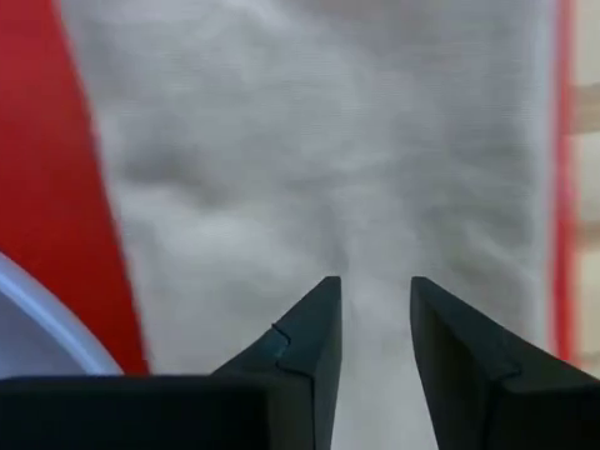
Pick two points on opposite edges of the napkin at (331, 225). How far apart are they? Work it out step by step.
Physical span ≈ 14.2 cm
Edges: (119, 225), (546, 225)
Apparent span = 546 - 119 = 427 px
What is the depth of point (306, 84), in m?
0.120
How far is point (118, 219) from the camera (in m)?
0.119
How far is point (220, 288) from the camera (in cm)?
12.1
